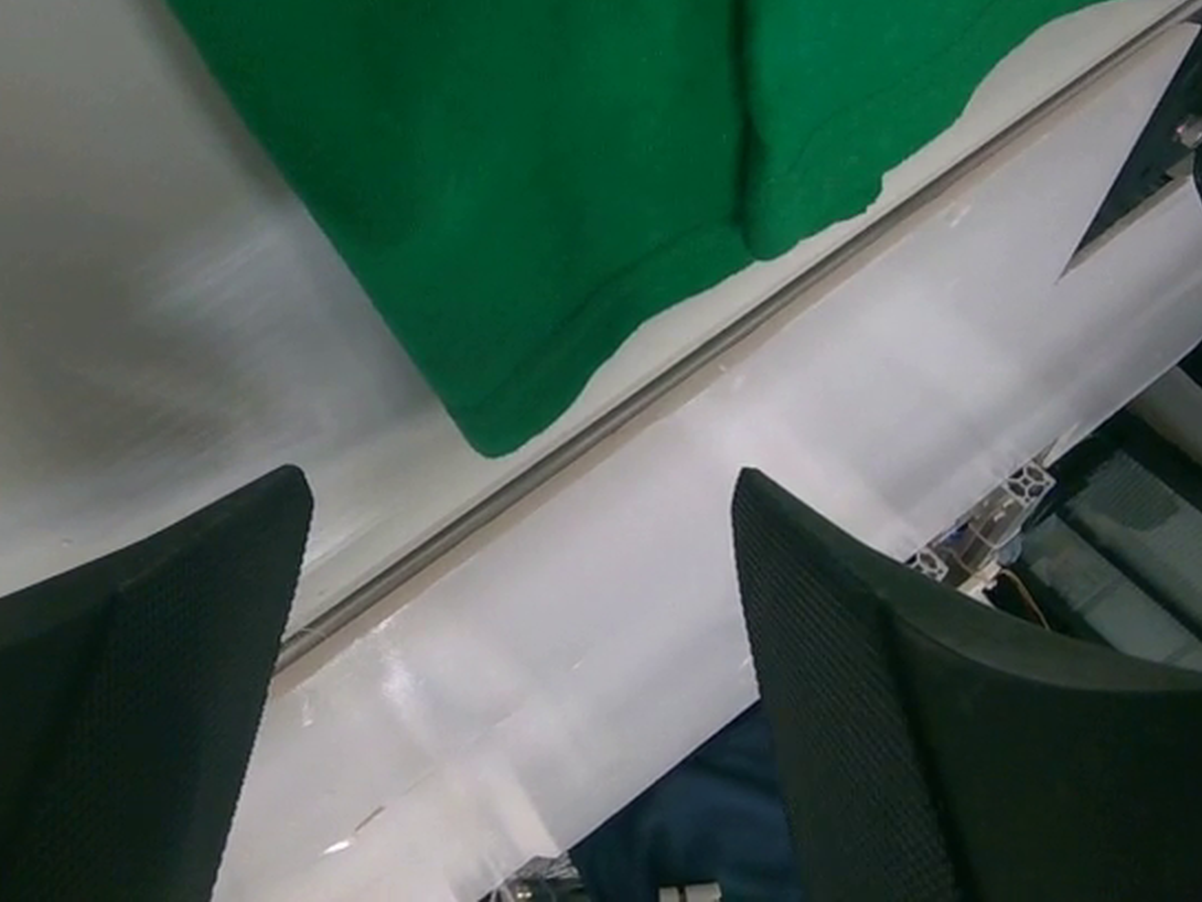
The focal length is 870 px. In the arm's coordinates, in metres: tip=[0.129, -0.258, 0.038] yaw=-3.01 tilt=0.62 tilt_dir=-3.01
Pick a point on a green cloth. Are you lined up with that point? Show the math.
Green cloth: pixel (561, 80)
Where the gripper would land if it went straight down: (448, 395)
Error right in the picture ≈ 0.026 m
Error up in the picture ≈ 0.056 m
Picture right, in the arm's axes = (cos(yaw), sin(yaw)) = (cos(-3.01), sin(-3.01)) = (-0.991, -0.131)
Picture up, in the arm's axes = (-sin(yaw), cos(yaw)) = (0.131, -0.991)
Move = error right * picture right + error up * picture up = 0.026 * (-0.991, -0.131) + 0.056 * (0.131, -0.991) = (-0.018, -0.059) m
Goal = tip + move = (0.129, -0.258) + (-0.018, -0.059) = (0.111, -0.317) m
Length of the move = sqrt((-0.018)^2 + (-0.059)^2) = 0.062 m
Lined up (within 0.02 m)? 0.062 >= 0.02, so no
